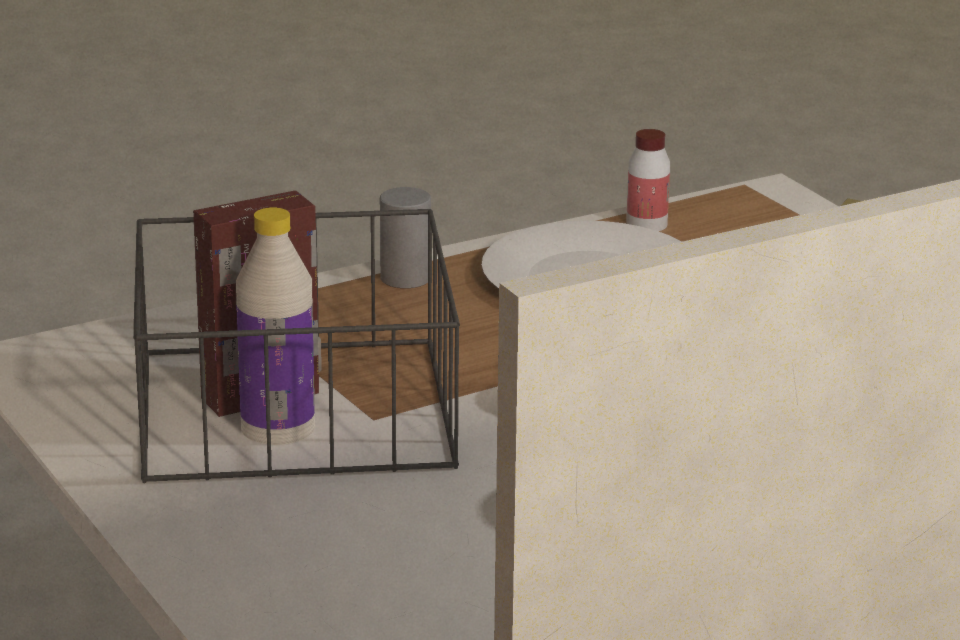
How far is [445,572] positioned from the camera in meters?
1.973

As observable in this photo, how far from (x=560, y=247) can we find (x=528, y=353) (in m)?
1.247

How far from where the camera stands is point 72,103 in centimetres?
469.7

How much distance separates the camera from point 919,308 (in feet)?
4.625

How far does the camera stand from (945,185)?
55.35 inches

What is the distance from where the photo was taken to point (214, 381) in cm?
219.4

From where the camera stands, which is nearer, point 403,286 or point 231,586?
point 231,586

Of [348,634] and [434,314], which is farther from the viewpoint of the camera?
[434,314]

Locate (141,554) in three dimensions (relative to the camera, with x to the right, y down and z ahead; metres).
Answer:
(-0.269, 0.187, 1.993)

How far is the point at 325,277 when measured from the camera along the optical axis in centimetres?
247.3

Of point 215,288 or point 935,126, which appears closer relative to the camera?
point 215,288

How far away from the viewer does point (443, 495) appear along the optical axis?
2.084 meters

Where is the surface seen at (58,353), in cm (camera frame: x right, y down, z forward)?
(-38.9, 3.1, 231.5)

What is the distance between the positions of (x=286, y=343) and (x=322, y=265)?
1932 millimetres

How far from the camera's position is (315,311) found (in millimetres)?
2210

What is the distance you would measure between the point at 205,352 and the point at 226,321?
0.153 ft

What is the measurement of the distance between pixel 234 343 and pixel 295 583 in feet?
0.983

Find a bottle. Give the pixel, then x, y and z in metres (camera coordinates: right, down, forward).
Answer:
[291, 356], at (-0.160, 0.031, 2.127)
